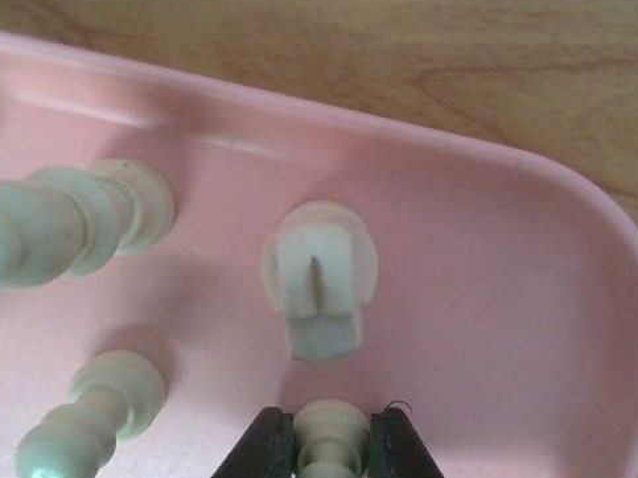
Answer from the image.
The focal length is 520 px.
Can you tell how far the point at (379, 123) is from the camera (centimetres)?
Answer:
~7.9 cm
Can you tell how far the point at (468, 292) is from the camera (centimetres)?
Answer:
~9.1 cm
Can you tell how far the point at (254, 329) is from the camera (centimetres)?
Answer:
~9.5 cm
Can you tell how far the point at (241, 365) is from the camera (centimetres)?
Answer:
~9.6 cm
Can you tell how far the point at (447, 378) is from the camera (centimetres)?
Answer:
~9.4 cm
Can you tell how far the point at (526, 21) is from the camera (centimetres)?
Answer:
~8.7 cm
